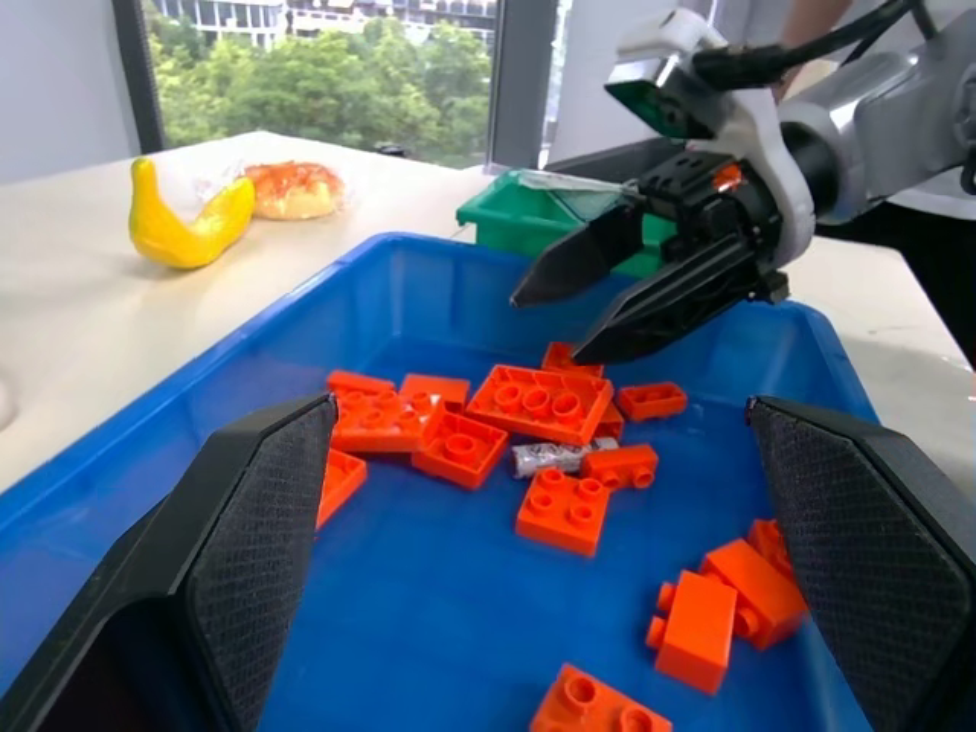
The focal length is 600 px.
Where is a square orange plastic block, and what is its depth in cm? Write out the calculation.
Pixel: (693, 641)
Opposite edges: (679, 679), (708, 580)
Apparent size = √((708 - 679)² + (679 - 580)²) = 103 px
Real size ≈ 3.2 cm
Distance from the camera = focal length × real size / apparent size = 600 × 3.2 / 103 = 18.6 cm
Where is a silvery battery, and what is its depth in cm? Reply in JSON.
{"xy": [540, 456], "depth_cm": 24.6}
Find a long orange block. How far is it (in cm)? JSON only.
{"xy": [343, 479], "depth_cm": 23.0}
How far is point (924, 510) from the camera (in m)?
0.064
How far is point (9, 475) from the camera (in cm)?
23.2
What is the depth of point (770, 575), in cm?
19.9
